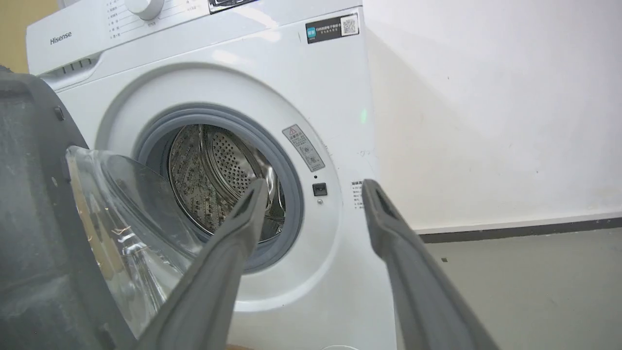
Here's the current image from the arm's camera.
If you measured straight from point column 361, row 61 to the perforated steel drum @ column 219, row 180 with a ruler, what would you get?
Around 63.5 cm, point to point.
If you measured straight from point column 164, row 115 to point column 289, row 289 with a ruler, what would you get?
Around 39.0 cm, point to point.
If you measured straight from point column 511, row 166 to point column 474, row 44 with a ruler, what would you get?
Around 40.6 cm, point to point.
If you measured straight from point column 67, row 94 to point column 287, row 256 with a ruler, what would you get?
Around 49.7 cm, point to point.
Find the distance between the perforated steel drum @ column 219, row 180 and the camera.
79.2 cm from the camera.
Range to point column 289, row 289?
46.6 cm, roughly.
